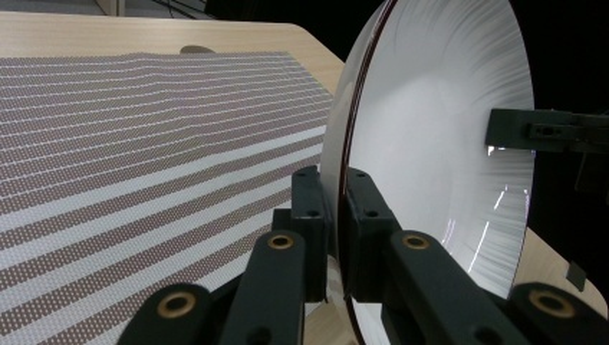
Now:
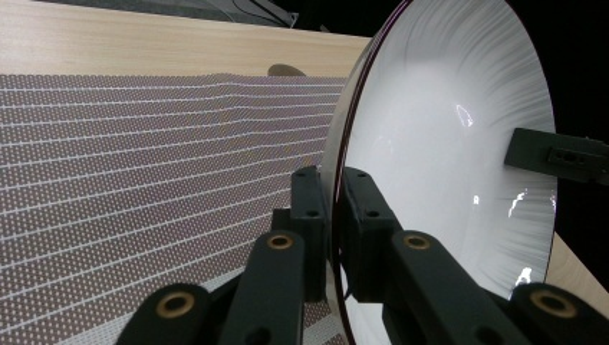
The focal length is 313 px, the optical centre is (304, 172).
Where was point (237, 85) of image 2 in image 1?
[152, 60]
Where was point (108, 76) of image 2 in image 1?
[38, 57]
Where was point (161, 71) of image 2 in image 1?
[85, 53]
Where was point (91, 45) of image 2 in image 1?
[21, 36]
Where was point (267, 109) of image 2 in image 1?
[179, 76]
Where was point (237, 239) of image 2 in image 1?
[154, 156]
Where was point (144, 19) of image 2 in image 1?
[66, 18]
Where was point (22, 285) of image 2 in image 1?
out of view
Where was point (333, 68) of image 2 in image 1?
[241, 46]
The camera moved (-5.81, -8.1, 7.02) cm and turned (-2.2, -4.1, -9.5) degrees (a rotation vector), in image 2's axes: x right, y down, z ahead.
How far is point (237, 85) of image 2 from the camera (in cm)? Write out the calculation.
Match in image 1: (152, 60)
Lens distortion: small
With the camera's turn undone = (152, 60) rotated by (2.2, 4.1, 9.5) degrees = (198, 28)
Disparity in y = 28 - 85 = -57 px
Pixels from centre = 28 - 172 = -144 px
Depth = (focal length × move down - pixels from centre × move ahead) / disparity = (313 × (-8.1) - (-144) × 7.02) / (-57) = (-2535.3 - (-1010.88)) / (-57) = -1524.42 / (-57) = 26.7 cm
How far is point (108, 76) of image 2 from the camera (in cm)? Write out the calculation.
Match in image 1: (38, 57)
Lens distortion: small
With the camera's turn undone = (38, 57) rotated by (2.2, 4.1, 9.5) degrees = (92, 11)
Disparity in y = 11 - 76 = -65 px
Pixels from centre = 11 - 172 = -161 px
Depth = (focal length × move down - pixels from centre × move ahead) / disparity = (313 × (-8.1) - (-161) × 7.02) / (-65) = (-2535.3 - (-1130.22)) / (-65) = -1405.08 / (-65) = 21.6 cm
